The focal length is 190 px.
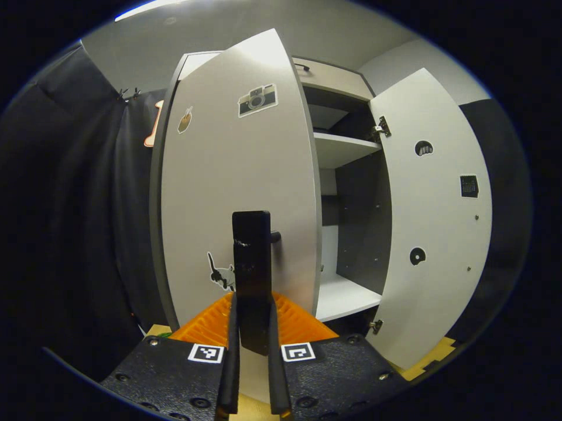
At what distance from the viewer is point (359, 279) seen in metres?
0.256

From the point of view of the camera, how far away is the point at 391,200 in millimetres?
189

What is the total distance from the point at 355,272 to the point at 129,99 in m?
0.670

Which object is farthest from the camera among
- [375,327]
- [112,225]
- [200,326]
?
[112,225]

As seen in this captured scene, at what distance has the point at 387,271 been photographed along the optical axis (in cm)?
19.1

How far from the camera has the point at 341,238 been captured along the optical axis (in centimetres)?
31.6

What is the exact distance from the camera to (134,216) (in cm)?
28.9

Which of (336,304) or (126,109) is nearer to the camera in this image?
(336,304)

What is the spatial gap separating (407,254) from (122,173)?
1.636 ft

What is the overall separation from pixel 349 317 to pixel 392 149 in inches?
11.10

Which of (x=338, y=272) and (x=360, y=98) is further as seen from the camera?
(x=338, y=272)

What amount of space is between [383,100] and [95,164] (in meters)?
0.480

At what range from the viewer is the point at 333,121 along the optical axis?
0.932ft

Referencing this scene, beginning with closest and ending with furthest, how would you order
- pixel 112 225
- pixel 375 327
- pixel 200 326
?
pixel 200 326
pixel 375 327
pixel 112 225

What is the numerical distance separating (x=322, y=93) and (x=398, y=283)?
26.6 cm

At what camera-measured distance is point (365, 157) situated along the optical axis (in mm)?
236

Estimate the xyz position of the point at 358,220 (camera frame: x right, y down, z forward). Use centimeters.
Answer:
(11.9, 1.7, 26.8)

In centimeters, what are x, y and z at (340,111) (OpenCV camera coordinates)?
(9.8, -17.1, 24.2)

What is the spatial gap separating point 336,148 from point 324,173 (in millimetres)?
116

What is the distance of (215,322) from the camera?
0.087m

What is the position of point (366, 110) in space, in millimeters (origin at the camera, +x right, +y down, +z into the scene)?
(125, -154, 204)

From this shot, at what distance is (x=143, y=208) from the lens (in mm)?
296

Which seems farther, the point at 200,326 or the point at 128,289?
the point at 128,289
